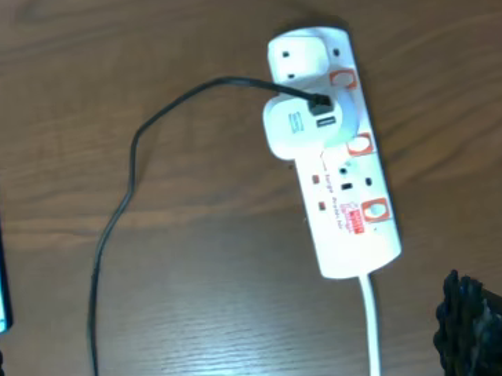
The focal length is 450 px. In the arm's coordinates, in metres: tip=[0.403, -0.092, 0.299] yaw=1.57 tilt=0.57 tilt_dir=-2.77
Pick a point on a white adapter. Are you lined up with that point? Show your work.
White adapter: pixel (326, 141)
Where the gripper would land: (284, 245)
Offset right in the picture ≈ 0.036 m
Offset up in the picture ≈ 0.081 m
Picture right, in the arm's axes = (cos(yaw), sin(yaw)) = (cos(1.57), sin(1.57)) = (0.001, 1.000)
Picture up, in the arm's axes = (-sin(yaw), cos(yaw)) = (-1.000, 0.001)
Move = offset right · picture right + offset up · picture up = 0.036 · (0.001, 1.000) + 0.081 · (-1.000, 0.001) = (-0.081, 0.036) m
Goal = tip + move = (0.403, -0.092) + (-0.081, 0.036) = (0.322, -0.056) m
Length of the move = √((-0.081)² + 0.036²) = 0.089 m
Lined up (within 0.02 m)? 0.089 ≥ 0.02, so no
